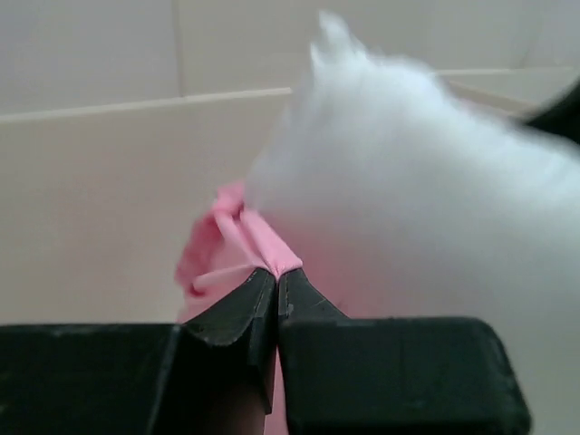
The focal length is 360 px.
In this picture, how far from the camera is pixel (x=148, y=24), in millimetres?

Pixel (x=148, y=24) sits 449 millimetres from the camera.

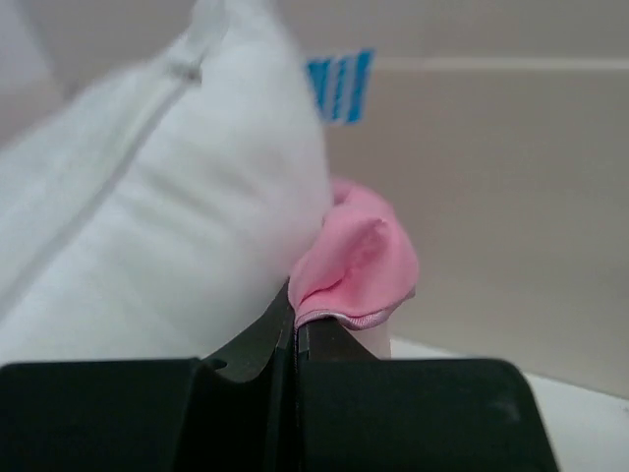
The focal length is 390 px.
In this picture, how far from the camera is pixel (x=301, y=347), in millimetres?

Pixel (x=301, y=347) sits 85 millimetres from the camera.

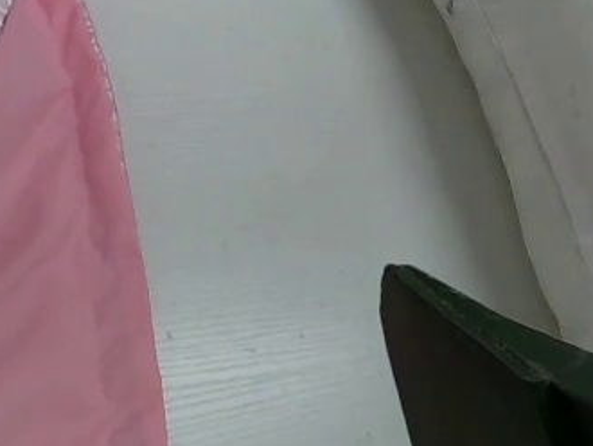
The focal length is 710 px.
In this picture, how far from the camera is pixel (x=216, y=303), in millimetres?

Pixel (x=216, y=303) sits 409 millimetres from the camera.

